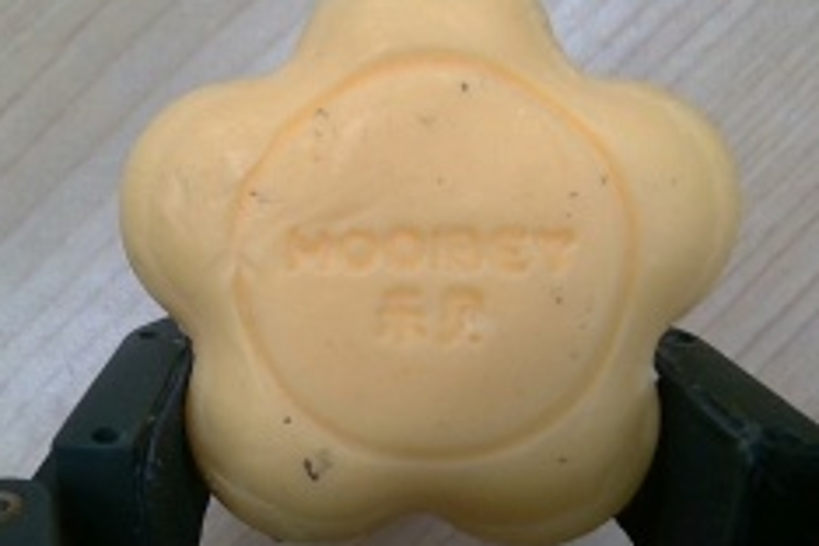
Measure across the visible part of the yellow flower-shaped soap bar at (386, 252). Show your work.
Actual size ~ 5.4 cm
Edge pixels: (186, 98), (649, 454)
Apparent size = sqrt((649 - 186)**2 + (454 - 98)**2) = 584 px
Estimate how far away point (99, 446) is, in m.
0.066
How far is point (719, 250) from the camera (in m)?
0.066
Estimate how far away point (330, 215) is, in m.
0.061
